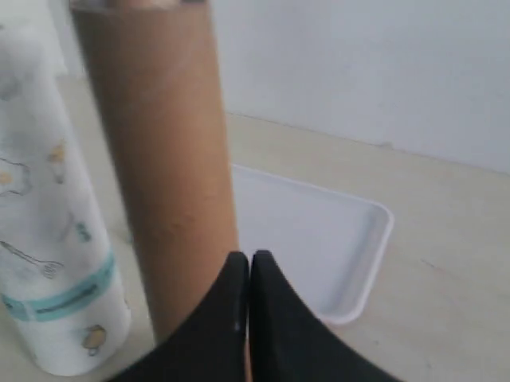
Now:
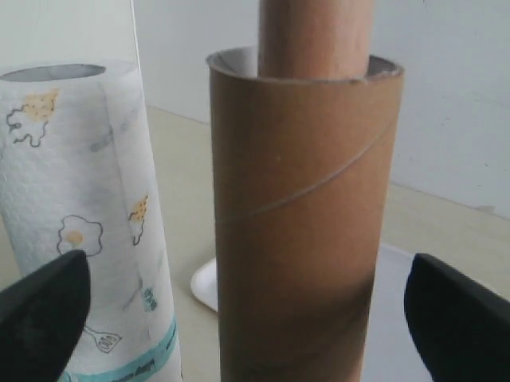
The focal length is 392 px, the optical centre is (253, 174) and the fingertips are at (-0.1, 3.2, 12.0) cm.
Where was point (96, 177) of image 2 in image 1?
[11, 123]
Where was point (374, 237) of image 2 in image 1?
[218, 129]
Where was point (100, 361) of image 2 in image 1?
[46, 287]
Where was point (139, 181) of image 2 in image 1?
[54, 127]
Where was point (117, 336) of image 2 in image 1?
[59, 264]
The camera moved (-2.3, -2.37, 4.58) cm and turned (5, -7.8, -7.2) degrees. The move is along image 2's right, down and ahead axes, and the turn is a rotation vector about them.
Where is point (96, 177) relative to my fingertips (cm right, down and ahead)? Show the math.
Same point in image 1: (11, 123)
Lens distortion: small
Without the rotation = (11, 123) rotated by (-5, 7.8, 7.2) degrees = (87, 135)
Disparity in y = 135 - 177 = -42 px
Pixels from centre = 135 - 174 = -39 px
Depth = (focal length * move down - pixels from centre * move ahead) / disparity = (392 * (-2.37) - (-39) * 4.58) / (-42) = (-929.04 - (-178.62)) / (-42) = -750.42 / (-42) = 17.9 cm
Right of the camera = (x - centre x) * depth / focal length = (96 - 253) * 17.9 / 392 = -7.2 cm
Down from the camera = (y - centre y) * depth / focal length = (177 - 174) * 17.9 / 392 = 0.1 cm
From the fingertips = (right, down, depth) - fingertips = (-7.2, 0.1, 17.9) - (-0.1, 3.2, 12.0) = (-7.1, -3.1, 5.9) cm
Would closing now pinch that exact spot? no
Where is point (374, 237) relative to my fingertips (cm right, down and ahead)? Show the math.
Same point in image 1: (218, 129)
Lens distortion: small
Without the rotation = (218, 129) rotated by (-5, 7.8, 7.2) degrees = (275, 163)
Disparity in x = 275 - 374 = -99 px
Pixels from centre = 275 - 253 = 22 px
Depth = (focal length * move right - pixels from centre * move ahead) / disparity = (392 * (-2.3) - 22 * 4.58) / (-99) = (-901.6 - 100.76) / (-99) = -1002.36 / (-99) = 10.1 cm
Right of the camera = (x - centre x) * depth / focal length = (374 - 253) * 10.1 / 392 = 3.1 cm
Down from the camera = (y - centre y) * depth / focal length = (237 - 174) * 10.1 / 392 = 1.6 cm
From the fingertips = (right, down, depth) - fingertips = (3.1, 1.6, 10.1) - (-0.1, 3.2, 12.0) = (3.2, -1.6, -1.9) cm
Would closing now pinch that exact spot? no
